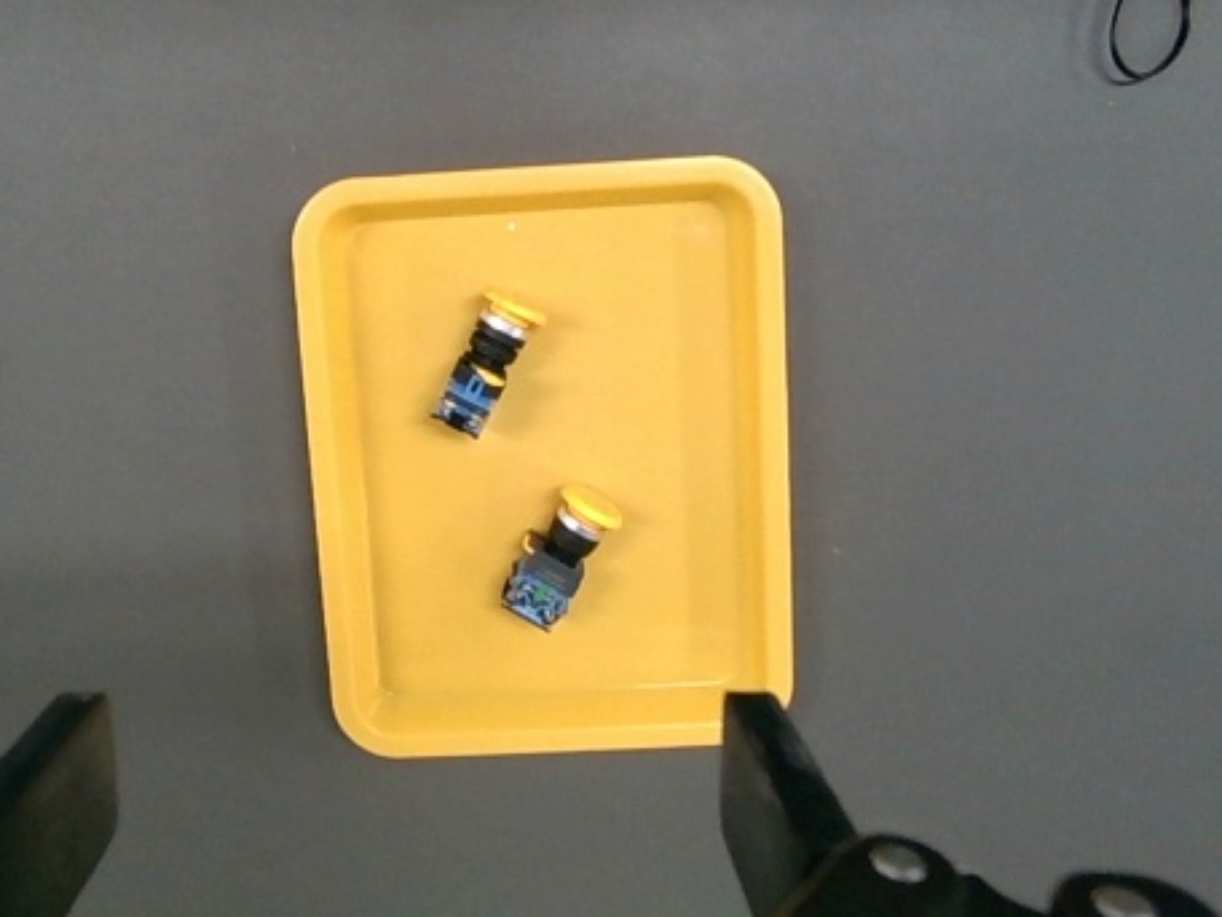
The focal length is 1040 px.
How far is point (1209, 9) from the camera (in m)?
0.558
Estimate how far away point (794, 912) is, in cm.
9.9
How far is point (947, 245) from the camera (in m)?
0.582
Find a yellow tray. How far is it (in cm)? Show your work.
Location: (647, 398)
Edge pixels: (533, 170), (567, 748)
Size in the image = √((567 − 533)² + (748 − 170)²) = 579 px
True size ≈ 33.1 cm
Distance = focal length × true size / size in the image = 1040 × 33.1 / 579 = 59.5 cm
